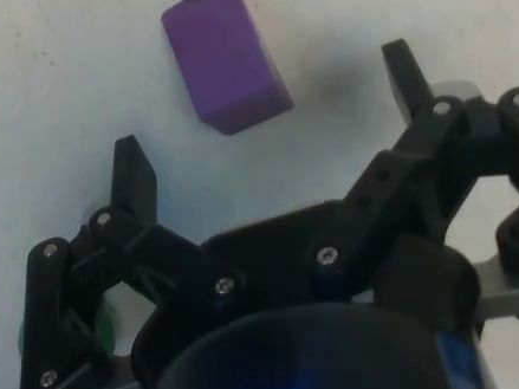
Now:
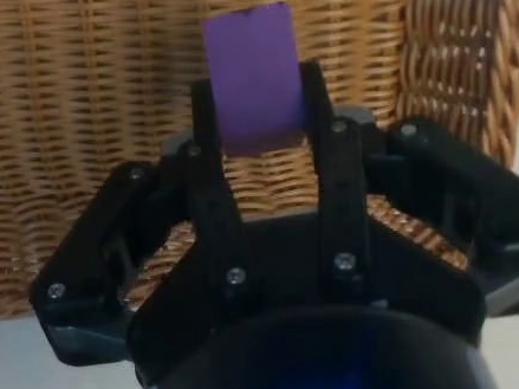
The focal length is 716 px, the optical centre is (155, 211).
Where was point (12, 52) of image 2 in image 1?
out of view
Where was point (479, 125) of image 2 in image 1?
out of view
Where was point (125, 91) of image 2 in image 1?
out of view
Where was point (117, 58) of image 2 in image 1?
out of view
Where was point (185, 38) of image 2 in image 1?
out of view
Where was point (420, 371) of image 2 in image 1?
on the gripper
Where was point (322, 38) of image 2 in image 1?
out of view
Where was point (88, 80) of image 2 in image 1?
out of view
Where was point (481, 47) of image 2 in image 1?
out of view
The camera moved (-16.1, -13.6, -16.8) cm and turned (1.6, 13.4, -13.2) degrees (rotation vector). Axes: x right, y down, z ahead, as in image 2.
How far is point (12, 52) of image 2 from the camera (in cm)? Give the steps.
Match in image 1: out of view, so can't triangulate
Depth ≈ 30.6 cm
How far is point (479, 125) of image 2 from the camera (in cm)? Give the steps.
Match in image 1: out of view, so can't triangulate
Depth ≈ 28.7 cm
